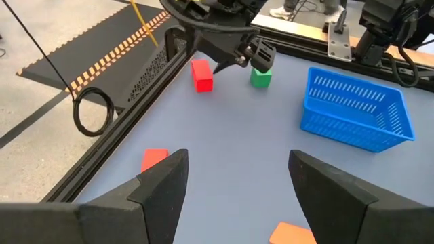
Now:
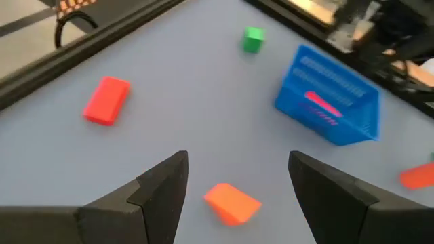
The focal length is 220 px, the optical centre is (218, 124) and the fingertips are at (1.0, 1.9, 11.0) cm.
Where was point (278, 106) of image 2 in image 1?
[304, 127]
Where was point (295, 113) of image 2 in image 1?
[321, 131]
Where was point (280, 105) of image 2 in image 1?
[306, 126]
